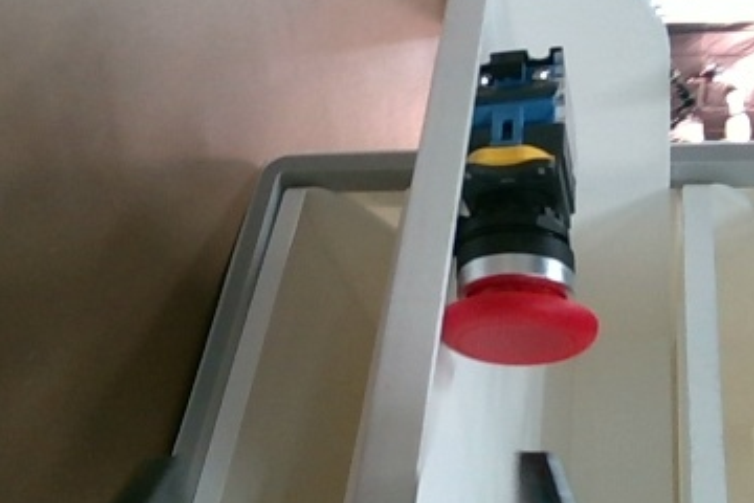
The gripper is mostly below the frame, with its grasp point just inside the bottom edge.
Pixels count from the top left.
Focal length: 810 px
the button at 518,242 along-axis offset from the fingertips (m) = 0.049
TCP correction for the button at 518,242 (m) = right by 0.040, up by 0.043
